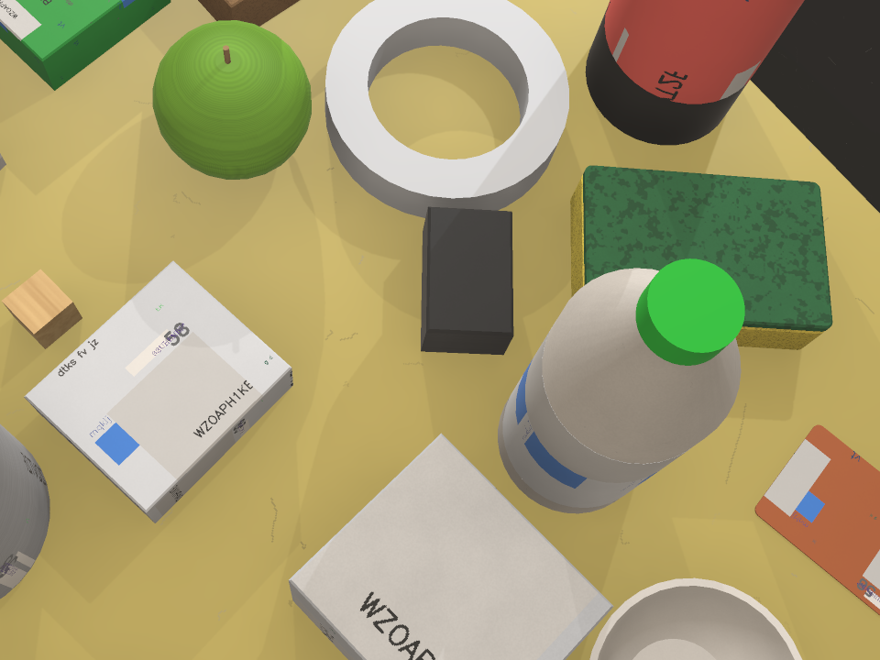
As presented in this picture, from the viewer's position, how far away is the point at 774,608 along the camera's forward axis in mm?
481

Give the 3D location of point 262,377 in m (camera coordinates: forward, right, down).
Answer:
(0.462, -0.074, 0.020)

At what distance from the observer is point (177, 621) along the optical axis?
0.453 m

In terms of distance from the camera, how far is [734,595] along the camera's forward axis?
44.8 cm

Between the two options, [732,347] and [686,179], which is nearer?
[732,347]

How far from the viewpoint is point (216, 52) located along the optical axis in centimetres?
46.8

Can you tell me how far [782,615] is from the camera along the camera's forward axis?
18.90 inches

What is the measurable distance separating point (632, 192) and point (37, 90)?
0.927ft

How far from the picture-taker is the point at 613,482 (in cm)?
41.9

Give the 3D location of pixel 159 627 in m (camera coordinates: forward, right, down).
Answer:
(0.452, -0.114, 0.121)

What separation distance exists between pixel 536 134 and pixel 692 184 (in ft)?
0.246

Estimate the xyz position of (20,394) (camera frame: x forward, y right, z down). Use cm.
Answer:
(47.7, -18.0, 2.8)

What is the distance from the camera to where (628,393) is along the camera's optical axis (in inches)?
14.07

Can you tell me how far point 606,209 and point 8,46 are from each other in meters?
0.292

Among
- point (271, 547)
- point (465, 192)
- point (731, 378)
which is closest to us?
point (731, 378)

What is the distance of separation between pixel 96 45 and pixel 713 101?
29.0 centimetres

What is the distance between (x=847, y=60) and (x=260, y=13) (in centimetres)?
63.7

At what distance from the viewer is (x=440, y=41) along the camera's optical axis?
1.810 feet

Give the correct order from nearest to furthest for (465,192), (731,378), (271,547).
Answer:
(731,378), (271,547), (465,192)

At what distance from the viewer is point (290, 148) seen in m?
0.491

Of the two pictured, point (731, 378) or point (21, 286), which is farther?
point (21, 286)

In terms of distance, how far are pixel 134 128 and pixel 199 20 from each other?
0.067 meters

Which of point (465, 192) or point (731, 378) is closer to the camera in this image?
point (731, 378)
